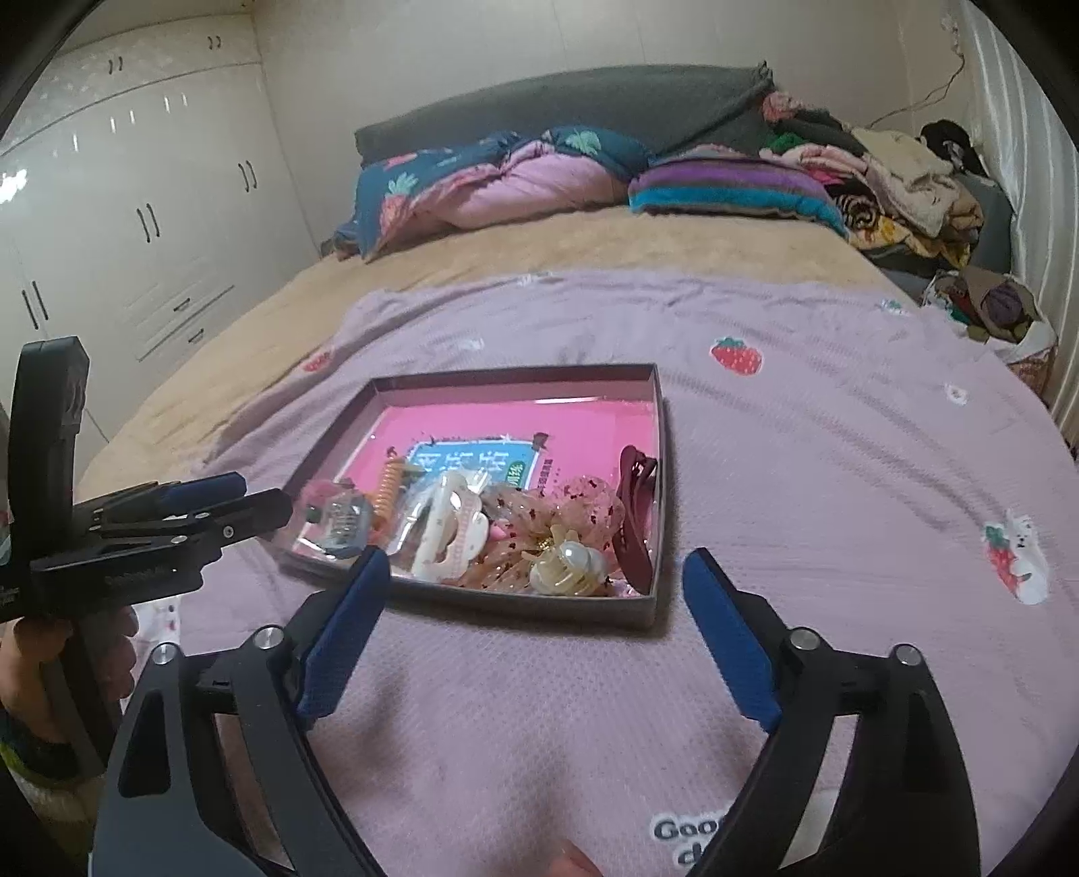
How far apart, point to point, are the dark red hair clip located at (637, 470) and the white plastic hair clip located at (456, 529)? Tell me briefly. Straight line: 0.127 meters.
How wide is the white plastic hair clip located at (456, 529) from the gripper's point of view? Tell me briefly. 0.038 meters
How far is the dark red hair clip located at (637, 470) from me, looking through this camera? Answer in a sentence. The camera is 0.280 meters from the dark red hair clip located at (637, 470).
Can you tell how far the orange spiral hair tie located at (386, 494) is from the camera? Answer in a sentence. The camera is 0.303 meters from the orange spiral hair tie located at (386, 494).
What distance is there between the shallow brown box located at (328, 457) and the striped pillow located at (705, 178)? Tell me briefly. About 1.098 meters apart.
